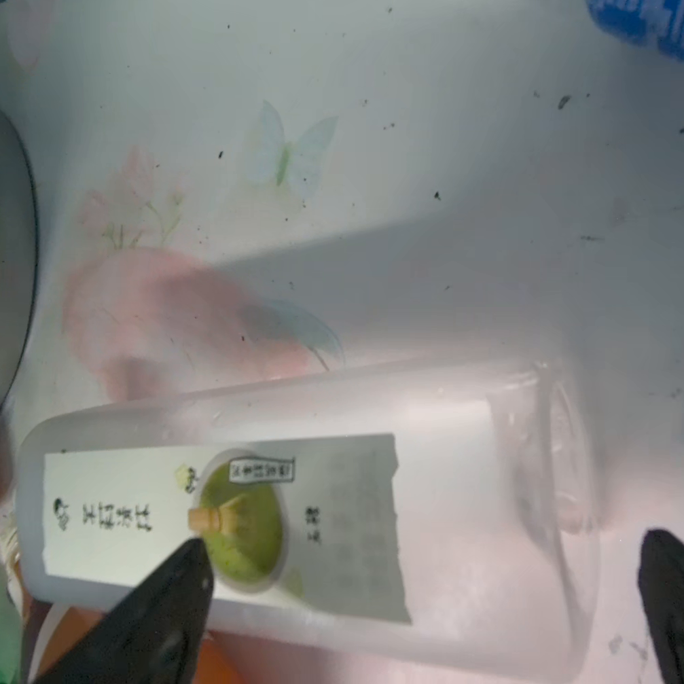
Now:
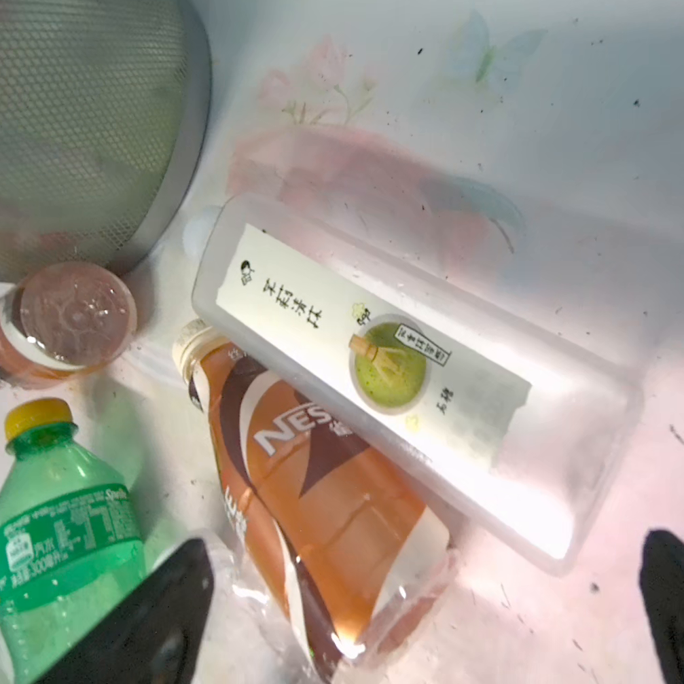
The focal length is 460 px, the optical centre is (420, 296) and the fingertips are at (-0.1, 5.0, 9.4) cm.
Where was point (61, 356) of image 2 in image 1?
out of view
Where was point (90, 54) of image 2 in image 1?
out of view
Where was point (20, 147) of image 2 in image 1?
out of view
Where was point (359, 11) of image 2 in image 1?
[161, 114]
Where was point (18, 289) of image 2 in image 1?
out of view
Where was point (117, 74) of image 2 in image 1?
out of view
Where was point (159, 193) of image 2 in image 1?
out of view
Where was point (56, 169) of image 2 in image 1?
out of view
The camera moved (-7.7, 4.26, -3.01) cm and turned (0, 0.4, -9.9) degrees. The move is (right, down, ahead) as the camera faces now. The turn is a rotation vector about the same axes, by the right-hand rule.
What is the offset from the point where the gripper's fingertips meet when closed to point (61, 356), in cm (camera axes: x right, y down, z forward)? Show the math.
In image 1: out of view, so can't triangulate
Depth ≈ 23.7 cm
Right of the camera ≈ -18.6 cm
Down from the camera ≈ 2.9 cm
Offset = (right, down, depth) − fingertips = (-18.6, 2.9, 23.7) − (-0.1, 5.0, 9.4) = (-18.5, -2.1, 14.3) cm
Would closing now pinch that exact spot? no
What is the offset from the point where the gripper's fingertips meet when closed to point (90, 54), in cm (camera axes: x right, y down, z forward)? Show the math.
In image 1: out of view, so can't triangulate
Depth ≈ 22.2 cm
Right of the camera ≈ -16.0 cm
Down from the camera ≈ -11.0 cm
Offset = (right, down, depth) − fingertips = (-16.0, -11.0, 22.2) − (-0.1, 5.0, 9.4) = (-15.9, -16.0, 12.8) cm
Would closing now pinch that exact spot? no
